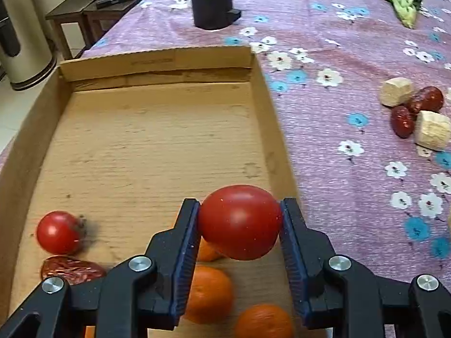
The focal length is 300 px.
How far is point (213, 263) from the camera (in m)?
0.173
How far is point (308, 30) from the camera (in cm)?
37.7
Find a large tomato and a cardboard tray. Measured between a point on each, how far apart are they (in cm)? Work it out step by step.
Large tomato: pixel (240, 222), depth: about 10.2 cm
Cardboard tray: pixel (157, 123), depth: about 25.6 cm
Difference across the image: about 8.2 cm
Depth difference = 25.6 - 10.2 = 15.4 cm
Distance = sqrt(difference across the image^2 + depth difference^2) = sqrt(8.2^2 + 15.4^2) = 17.4 cm
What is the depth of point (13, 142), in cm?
18.7
